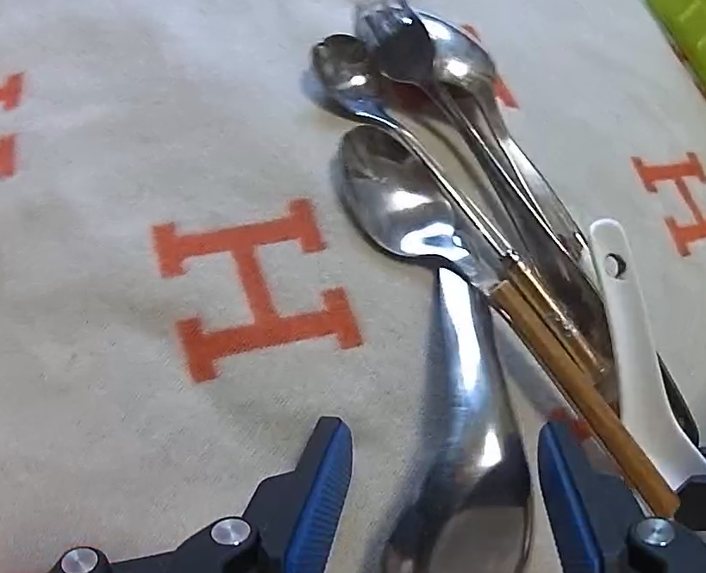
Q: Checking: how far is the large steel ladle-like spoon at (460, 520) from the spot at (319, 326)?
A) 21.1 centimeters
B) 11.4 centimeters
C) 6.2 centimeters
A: C
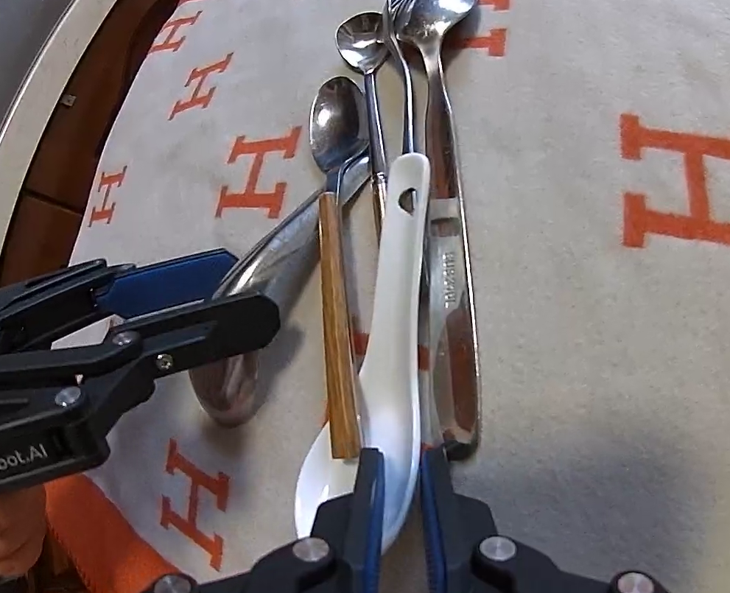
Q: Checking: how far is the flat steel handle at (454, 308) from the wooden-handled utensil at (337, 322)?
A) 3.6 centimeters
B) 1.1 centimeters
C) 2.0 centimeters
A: A
